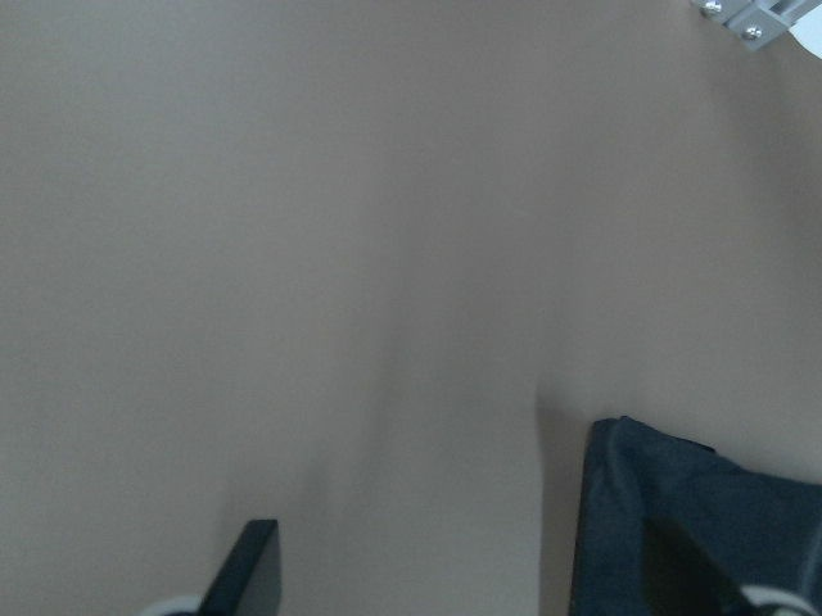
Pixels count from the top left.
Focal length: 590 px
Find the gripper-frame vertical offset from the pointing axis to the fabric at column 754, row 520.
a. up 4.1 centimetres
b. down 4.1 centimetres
b
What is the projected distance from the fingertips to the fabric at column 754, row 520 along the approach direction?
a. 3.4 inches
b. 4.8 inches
a
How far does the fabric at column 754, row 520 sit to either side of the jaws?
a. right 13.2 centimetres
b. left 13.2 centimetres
a
